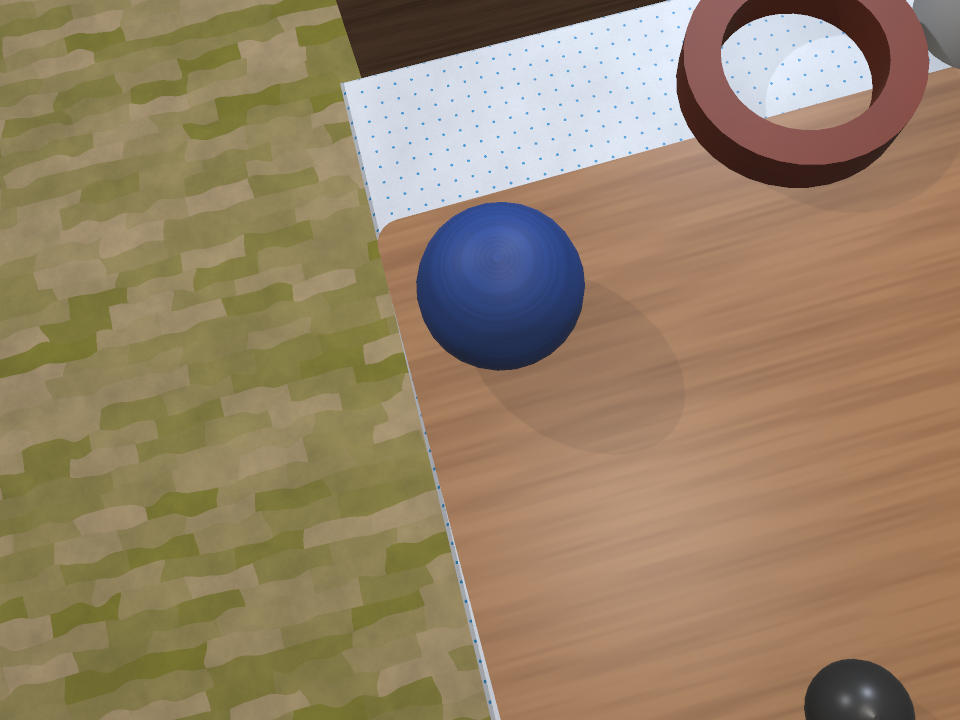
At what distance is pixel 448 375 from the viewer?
0.428 metres

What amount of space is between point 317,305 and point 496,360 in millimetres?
1018

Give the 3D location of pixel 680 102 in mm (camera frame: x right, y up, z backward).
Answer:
(96, 123, -452)

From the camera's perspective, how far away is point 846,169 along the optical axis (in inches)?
16.88

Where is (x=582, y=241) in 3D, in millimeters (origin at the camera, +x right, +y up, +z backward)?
(48, 55, -441)

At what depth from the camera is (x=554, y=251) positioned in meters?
0.374

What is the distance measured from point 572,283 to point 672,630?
15.1 cm

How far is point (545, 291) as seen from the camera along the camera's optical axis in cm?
36.9

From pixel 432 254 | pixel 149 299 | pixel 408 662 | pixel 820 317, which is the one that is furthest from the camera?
pixel 149 299

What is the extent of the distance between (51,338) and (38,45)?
0.492 meters

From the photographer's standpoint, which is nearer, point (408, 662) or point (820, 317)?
point (820, 317)

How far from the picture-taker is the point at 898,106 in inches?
16.64

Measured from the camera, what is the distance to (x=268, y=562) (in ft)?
4.199

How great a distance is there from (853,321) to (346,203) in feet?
3.512

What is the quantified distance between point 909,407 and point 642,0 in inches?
27.94

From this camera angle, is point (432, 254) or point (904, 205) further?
point (904, 205)

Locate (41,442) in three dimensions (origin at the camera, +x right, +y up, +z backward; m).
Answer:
(-0.622, -0.117, -1.340)

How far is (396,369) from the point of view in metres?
1.338

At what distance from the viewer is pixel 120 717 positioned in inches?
48.82

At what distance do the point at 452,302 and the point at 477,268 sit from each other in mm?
17

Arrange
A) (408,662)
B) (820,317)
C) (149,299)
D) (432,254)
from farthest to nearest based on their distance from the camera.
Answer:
(149,299) > (408,662) > (820,317) > (432,254)

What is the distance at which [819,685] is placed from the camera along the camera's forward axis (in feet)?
1.187

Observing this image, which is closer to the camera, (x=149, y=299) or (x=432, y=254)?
(x=432, y=254)
